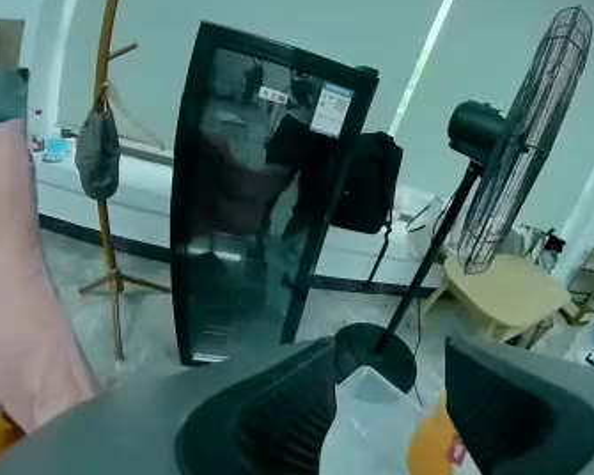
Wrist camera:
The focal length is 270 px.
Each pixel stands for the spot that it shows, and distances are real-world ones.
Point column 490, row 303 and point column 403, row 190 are 77.1 cm apart.
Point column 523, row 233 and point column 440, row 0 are 158.4 cm apart.
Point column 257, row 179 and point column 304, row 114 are 17.9 cm apart.
